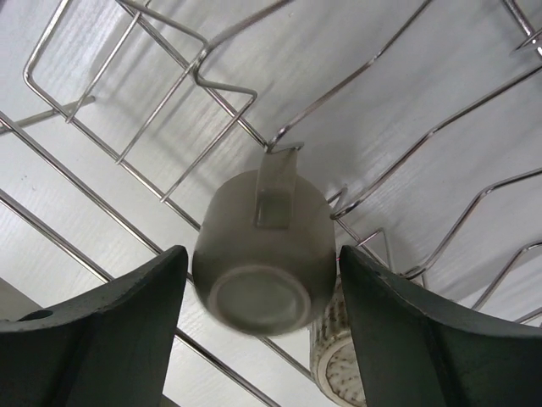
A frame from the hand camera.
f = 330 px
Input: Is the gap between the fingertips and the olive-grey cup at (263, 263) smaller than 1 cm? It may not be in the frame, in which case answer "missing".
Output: Nope.
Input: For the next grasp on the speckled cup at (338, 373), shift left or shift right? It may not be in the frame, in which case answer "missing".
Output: Right.
